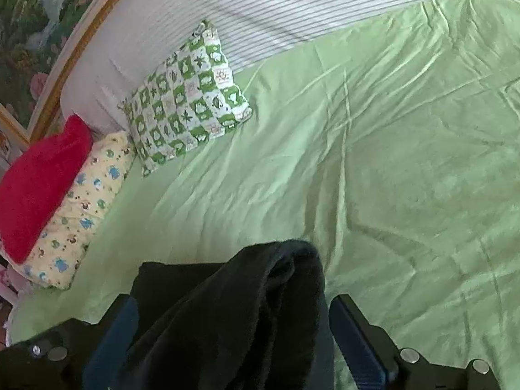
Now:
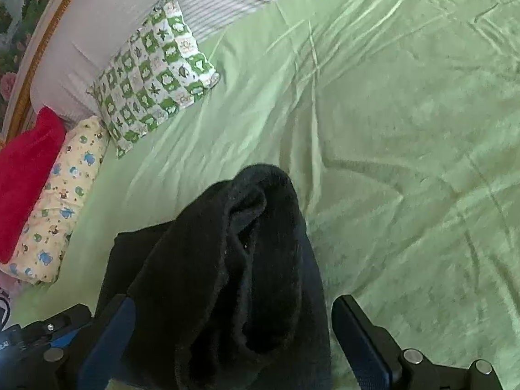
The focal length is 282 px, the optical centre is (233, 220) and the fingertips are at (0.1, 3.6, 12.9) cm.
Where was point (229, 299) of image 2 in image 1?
[255, 357]
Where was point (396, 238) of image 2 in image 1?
[403, 311]
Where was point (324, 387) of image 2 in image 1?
out of view
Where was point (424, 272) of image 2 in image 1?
[423, 344]
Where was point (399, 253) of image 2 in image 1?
[403, 324]
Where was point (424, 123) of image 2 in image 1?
[445, 199]
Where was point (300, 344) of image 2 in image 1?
out of view
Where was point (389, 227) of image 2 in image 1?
[399, 299]
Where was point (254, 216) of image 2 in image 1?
[283, 280]
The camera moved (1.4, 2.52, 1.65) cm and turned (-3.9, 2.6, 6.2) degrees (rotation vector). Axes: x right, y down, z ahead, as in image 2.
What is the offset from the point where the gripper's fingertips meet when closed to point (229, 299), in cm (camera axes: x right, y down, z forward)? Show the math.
Same point in image 1: (255, 357)
Lens distortion: too large to triangulate
Depth by eye ≈ 13.7 cm
Right of the camera ≈ -0.2 cm
Down from the camera ≈ 4.0 cm
Offset = (right, down, depth) − fingertips = (-0.2, 4.0, 13.7) − (0.1, 3.6, 12.9) = (-0.3, 0.4, 0.8) cm
Between the fingers? maybe
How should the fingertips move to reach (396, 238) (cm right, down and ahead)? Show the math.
Same point in image 1: (403, 311)
Lens distortion: too large to triangulate
Depth by eye ≈ 14.0 cm
Right of the camera ≈ 9.2 cm
Down from the camera ≈ 1.0 cm
Offset = (right, down, depth) − fingertips = (9.2, 1.0, 14.0) − (0.1, 3.6, 12.9) = (9.1, -2.6, 1.1) cm
Between the fingers? no
